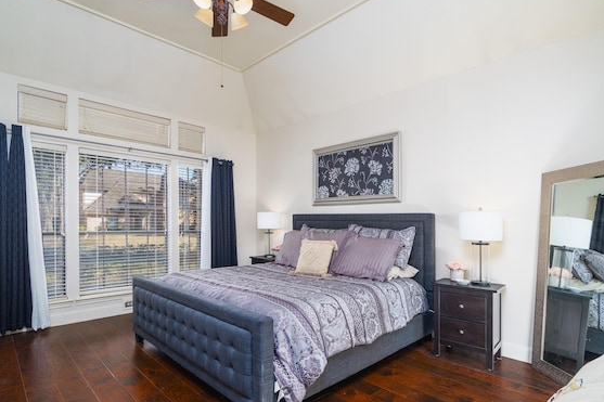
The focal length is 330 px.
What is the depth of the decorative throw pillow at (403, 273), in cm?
333.2
